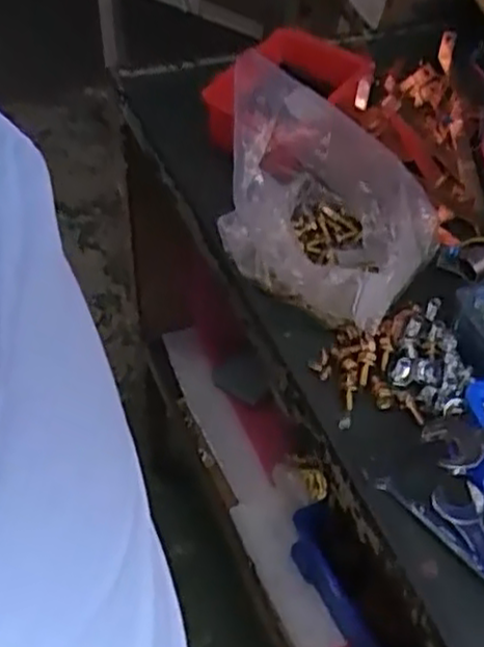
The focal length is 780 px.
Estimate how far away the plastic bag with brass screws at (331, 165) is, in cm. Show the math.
Edge pixels: (233, 103), (437, 245)
Real size ~ 18.1 cm
Size in the image = sqrt((437 - 233)**2 + (245 - 103)**2) = 249 px
Depth = focal length * real size / size in the image = 780 * 18.1 / 249 = 56.7 cm
